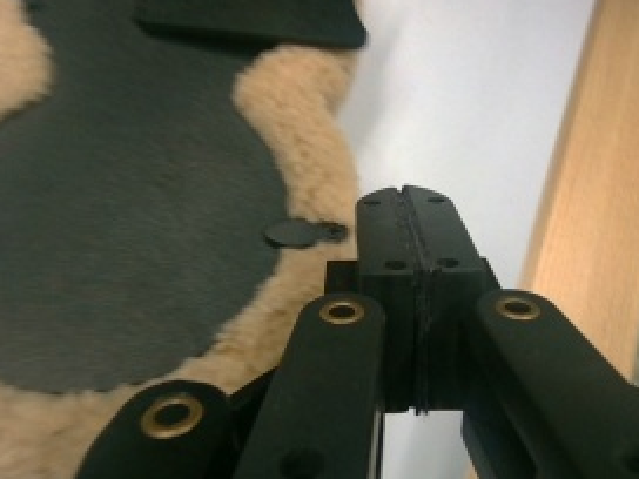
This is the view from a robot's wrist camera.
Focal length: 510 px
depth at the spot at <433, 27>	21.3 cm
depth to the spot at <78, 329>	12.3 cm
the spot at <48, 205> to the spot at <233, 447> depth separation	7.5 cm
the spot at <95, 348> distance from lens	12.2 cm
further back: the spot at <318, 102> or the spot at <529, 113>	The spot at <529, 113>
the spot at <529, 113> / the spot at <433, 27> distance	5.6 cm
